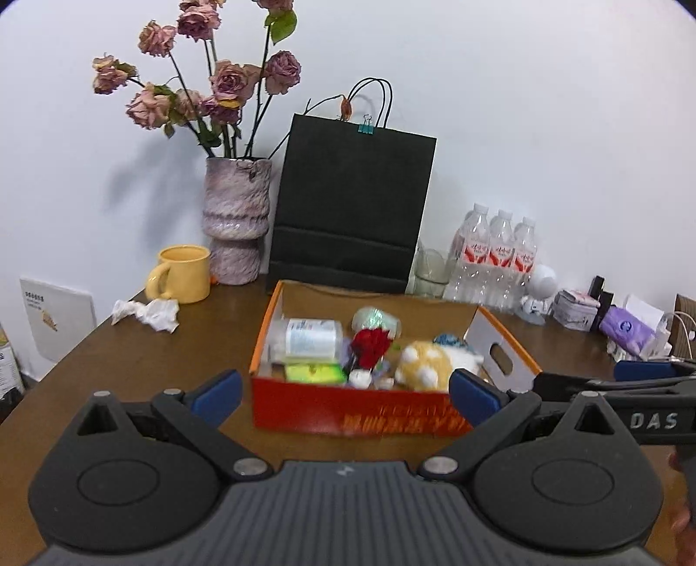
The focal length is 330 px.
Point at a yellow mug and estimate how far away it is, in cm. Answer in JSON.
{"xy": [182, 274], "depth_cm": 48.4}
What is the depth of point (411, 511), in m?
0.046
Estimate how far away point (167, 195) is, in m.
0.646
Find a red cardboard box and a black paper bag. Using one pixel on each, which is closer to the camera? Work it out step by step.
Red cardboard box: pixel (283, 405), depth: about 28.4 cm
Black paper bag: pixel (351, 197), depth: about 54.4 cm
Compare the depths: 28.4 < 54.4
Closer to the camera: red cardboard box
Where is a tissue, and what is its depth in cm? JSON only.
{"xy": [160, 313], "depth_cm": 43.3}
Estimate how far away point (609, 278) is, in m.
0.713
